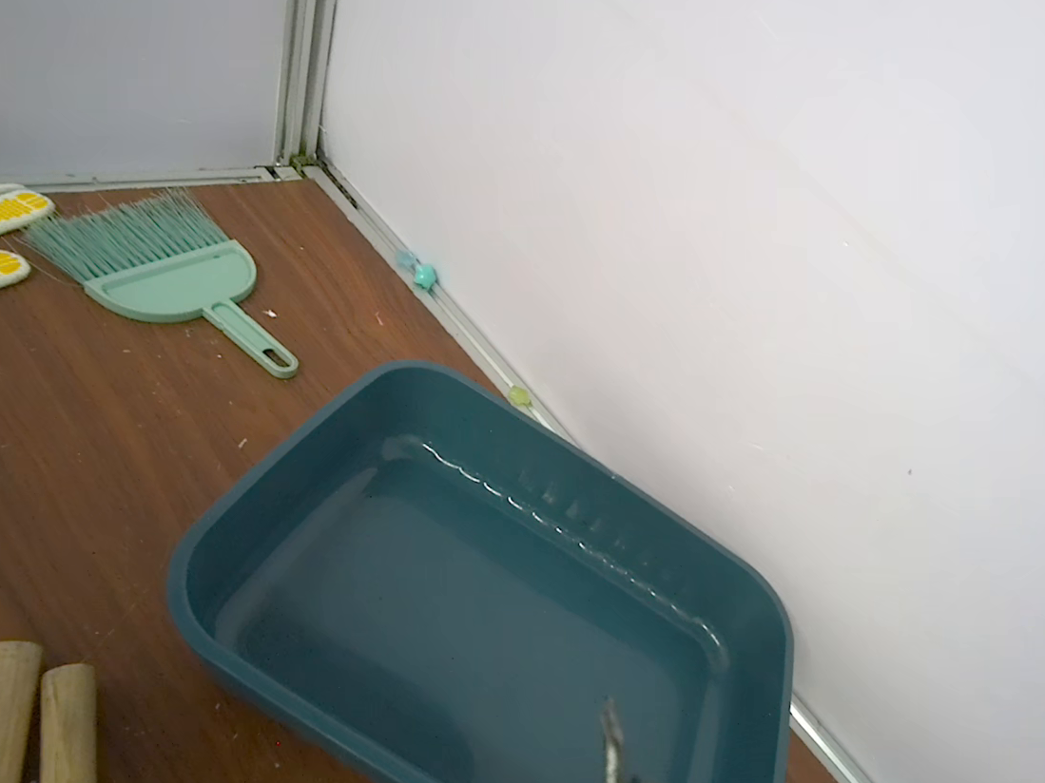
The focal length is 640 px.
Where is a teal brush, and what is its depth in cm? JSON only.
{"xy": [148, 255], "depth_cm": 51.9}
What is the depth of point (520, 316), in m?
0.595
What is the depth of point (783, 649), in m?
0.458
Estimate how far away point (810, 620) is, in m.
0.500
